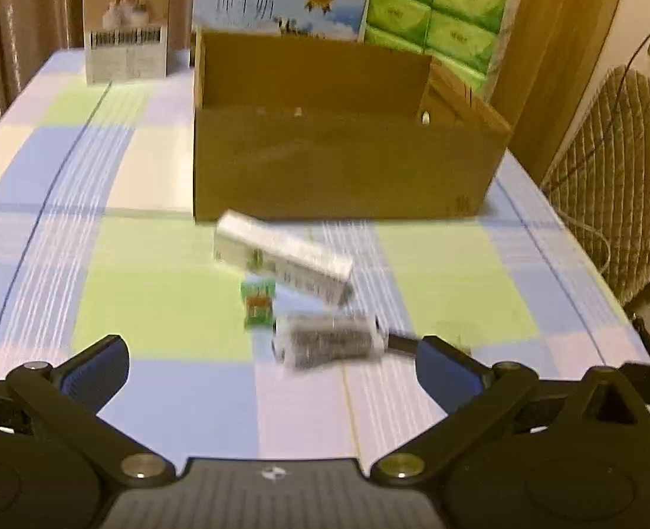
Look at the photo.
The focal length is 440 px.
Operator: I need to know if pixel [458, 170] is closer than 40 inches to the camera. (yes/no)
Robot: Yes
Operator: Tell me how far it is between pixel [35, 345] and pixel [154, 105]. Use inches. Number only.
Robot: 15.9
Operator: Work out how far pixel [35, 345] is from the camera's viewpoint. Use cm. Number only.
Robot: 29.3
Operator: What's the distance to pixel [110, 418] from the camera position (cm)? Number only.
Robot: 27.3
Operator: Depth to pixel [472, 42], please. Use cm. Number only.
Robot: 66.3
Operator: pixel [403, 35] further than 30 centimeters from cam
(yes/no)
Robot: Yes
